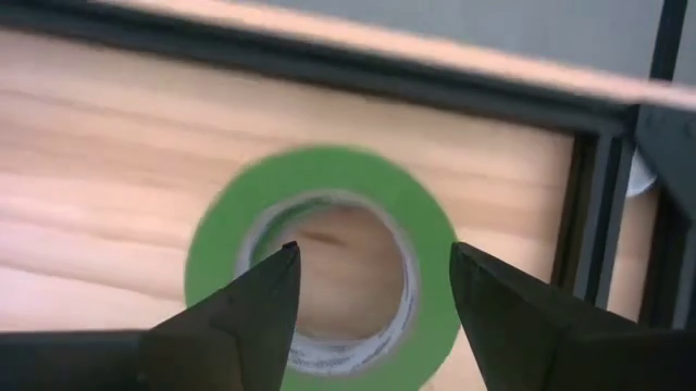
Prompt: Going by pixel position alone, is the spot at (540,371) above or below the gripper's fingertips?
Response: In the image, the spot at (540,371) is below the gripper's fingertips.

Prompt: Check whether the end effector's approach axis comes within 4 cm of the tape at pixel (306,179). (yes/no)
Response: yes

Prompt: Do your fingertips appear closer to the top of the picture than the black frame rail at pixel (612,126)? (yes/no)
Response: No.

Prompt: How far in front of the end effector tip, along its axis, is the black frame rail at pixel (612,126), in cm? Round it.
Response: Close to 9 cm.

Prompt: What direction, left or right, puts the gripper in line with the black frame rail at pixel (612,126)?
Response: Should be right.

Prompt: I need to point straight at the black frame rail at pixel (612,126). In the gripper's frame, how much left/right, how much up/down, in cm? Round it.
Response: The gripper should go 13 cm to the right and 3 cm up.

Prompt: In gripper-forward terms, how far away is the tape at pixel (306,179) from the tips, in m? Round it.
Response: 0.05 m along the approach axis.

